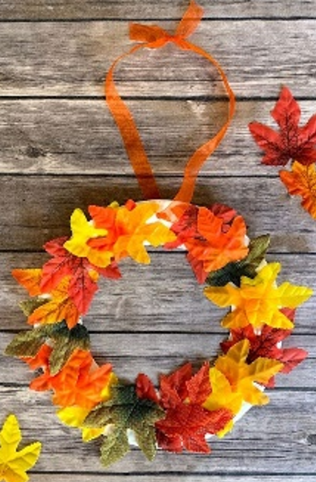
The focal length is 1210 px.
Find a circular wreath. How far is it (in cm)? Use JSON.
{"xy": [181, 388], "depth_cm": 107.2}
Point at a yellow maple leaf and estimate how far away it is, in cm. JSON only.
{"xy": [258, 300], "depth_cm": 104.2}
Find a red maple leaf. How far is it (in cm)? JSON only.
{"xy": [187, 411], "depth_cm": 105.6}
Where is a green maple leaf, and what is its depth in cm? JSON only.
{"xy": [58, 345], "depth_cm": 105.6}
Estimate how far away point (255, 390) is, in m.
1.054
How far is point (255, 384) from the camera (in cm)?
106.0
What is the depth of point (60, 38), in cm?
109.2
